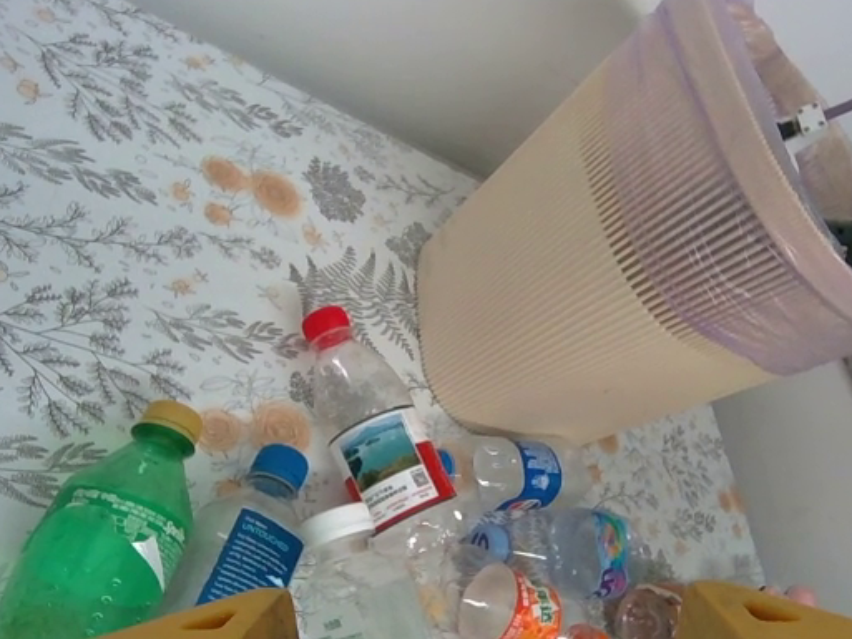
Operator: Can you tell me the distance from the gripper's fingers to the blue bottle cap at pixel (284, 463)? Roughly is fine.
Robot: 0.30 metres
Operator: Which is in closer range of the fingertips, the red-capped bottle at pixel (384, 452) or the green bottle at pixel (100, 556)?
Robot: the green bottle
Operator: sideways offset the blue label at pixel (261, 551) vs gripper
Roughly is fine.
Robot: left 0.11 metres
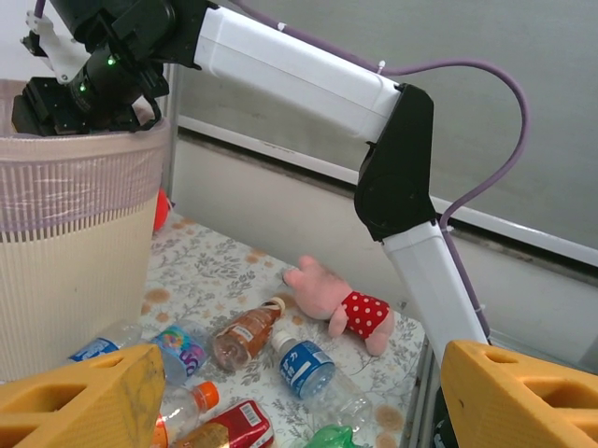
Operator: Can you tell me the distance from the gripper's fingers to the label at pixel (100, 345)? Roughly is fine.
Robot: 0.42 metres
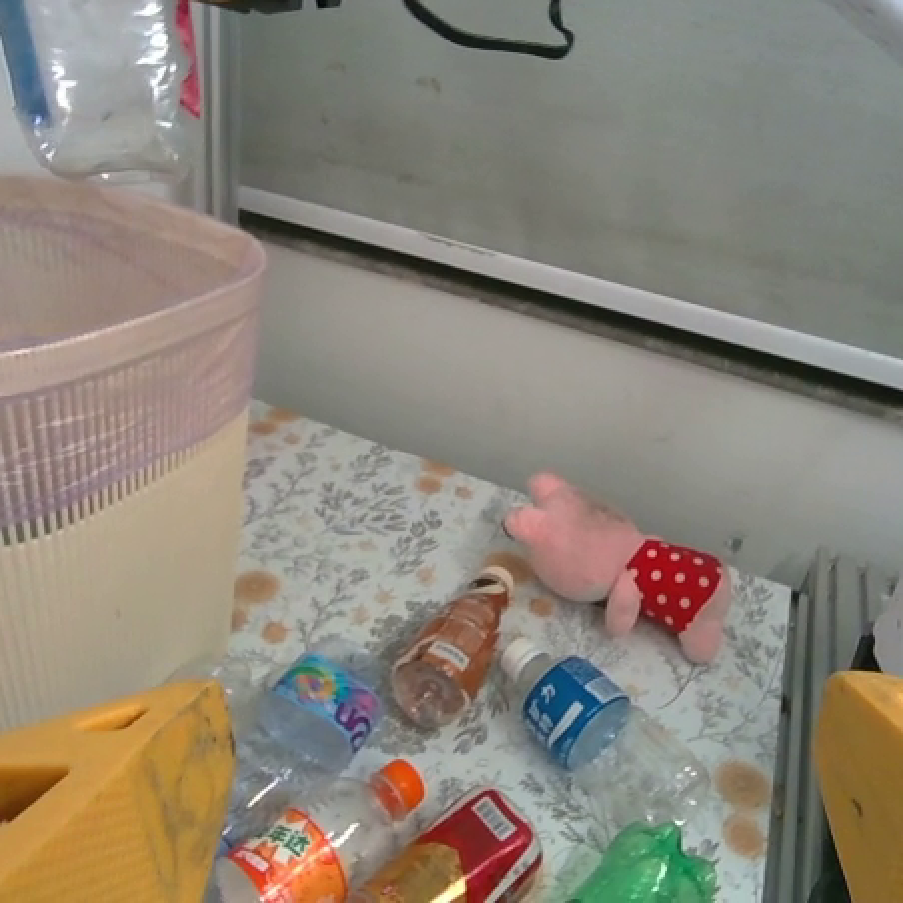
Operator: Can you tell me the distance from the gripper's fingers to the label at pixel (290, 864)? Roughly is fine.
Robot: 0.37 metres
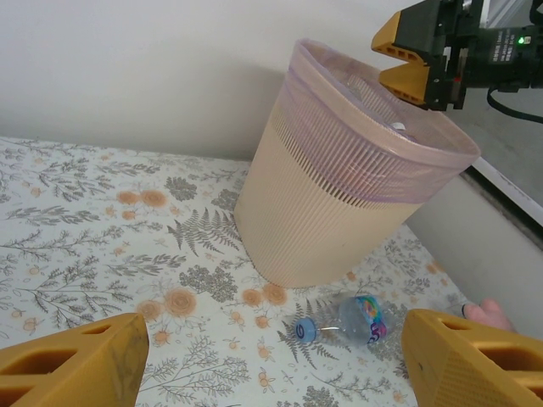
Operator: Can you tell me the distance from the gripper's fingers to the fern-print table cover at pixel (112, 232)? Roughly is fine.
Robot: 0.44 metres
